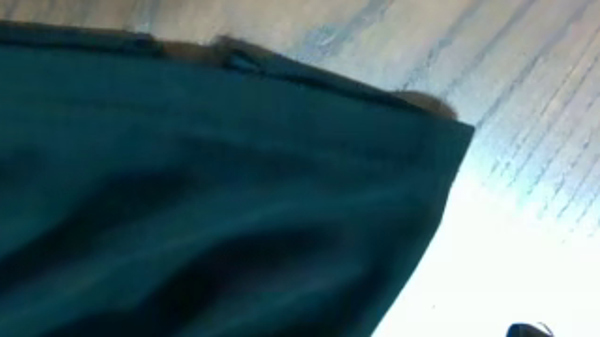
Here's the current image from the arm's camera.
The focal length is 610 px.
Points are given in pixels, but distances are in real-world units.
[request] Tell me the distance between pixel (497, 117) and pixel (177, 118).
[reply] 10.0 cm
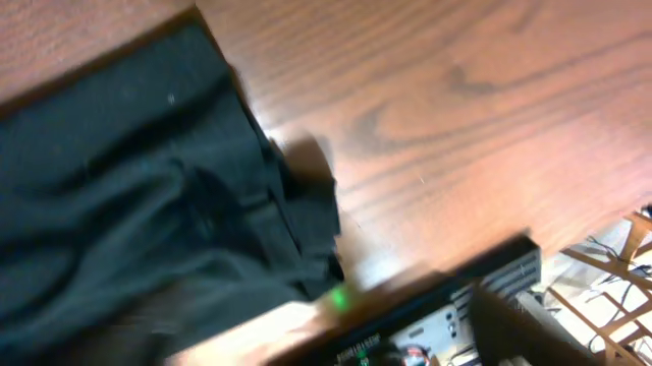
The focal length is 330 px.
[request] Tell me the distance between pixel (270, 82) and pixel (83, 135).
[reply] 10.4 cm
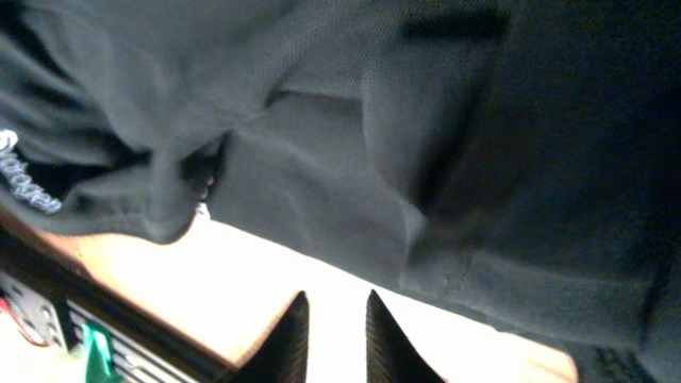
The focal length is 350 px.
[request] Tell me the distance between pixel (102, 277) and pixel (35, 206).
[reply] 12.8 cm
